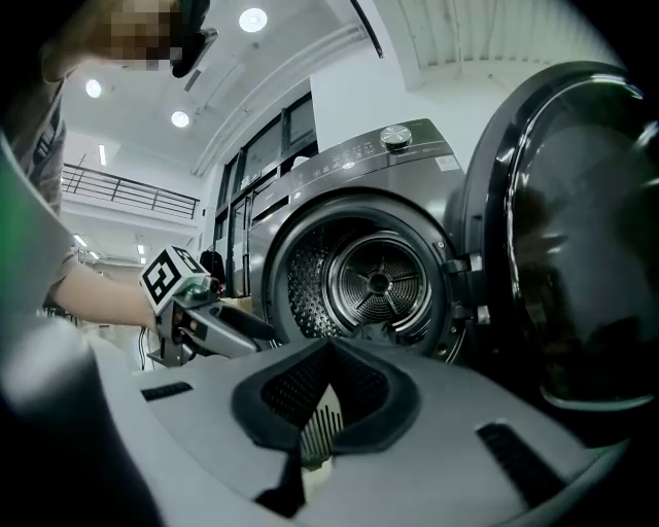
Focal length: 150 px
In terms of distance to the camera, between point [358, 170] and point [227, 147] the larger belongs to point [227, 147].
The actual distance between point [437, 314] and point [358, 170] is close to 0.32 metres.
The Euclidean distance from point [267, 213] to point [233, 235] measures 3.37 metres.
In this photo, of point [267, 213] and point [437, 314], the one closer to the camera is point [437, 314].
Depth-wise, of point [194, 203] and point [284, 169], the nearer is point [284, 169].
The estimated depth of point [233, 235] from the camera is 3.13 metres.
